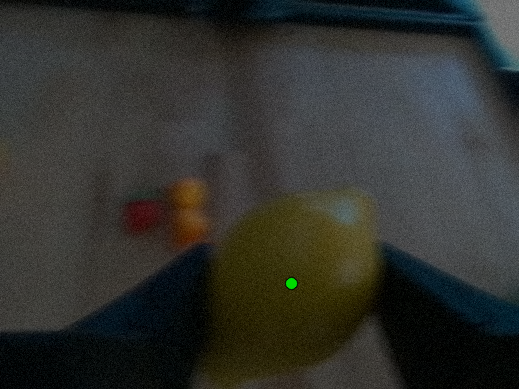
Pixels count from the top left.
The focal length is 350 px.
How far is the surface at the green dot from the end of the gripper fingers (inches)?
About 1.3 inches.
